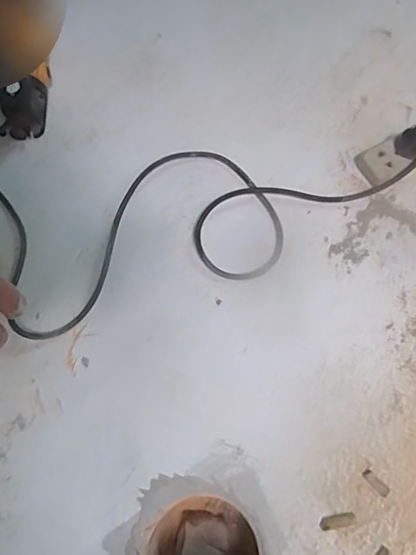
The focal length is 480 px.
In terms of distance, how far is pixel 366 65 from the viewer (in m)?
0.64

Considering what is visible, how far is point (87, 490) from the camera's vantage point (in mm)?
485

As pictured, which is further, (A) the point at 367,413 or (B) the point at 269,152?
(B) the point at 269,152

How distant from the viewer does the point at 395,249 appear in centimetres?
54.0

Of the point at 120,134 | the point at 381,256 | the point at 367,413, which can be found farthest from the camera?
the point at 120,134

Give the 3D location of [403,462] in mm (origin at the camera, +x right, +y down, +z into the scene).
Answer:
(187, 175, 474)

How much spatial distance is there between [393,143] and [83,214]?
38.7 centimetres

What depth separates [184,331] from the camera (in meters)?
0.53

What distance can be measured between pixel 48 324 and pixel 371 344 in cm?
34.8

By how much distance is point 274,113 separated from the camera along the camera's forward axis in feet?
2.05

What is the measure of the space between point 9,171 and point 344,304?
43.5 centimetres

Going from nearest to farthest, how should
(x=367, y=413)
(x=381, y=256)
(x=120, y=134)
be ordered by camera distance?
1. (x=367, y=413)
2. (x=381, y=256)
3. (x=120, y=134)

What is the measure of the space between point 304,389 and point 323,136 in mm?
315

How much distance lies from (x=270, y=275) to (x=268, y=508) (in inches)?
8.94

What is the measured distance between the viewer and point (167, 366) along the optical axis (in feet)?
1.71

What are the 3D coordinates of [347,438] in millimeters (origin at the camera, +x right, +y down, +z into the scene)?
(136, 156, 482)

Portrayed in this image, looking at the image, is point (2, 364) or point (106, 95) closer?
point (2, 364)

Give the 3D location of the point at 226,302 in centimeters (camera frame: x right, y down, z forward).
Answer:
(2.0, 2.6, 53.2)

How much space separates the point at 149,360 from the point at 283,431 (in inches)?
6.12

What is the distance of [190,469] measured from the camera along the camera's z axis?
48.3 centimetres

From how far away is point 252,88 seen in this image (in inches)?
25.59

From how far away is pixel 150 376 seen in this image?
0.52m

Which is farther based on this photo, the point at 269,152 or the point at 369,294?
the point at 269,152
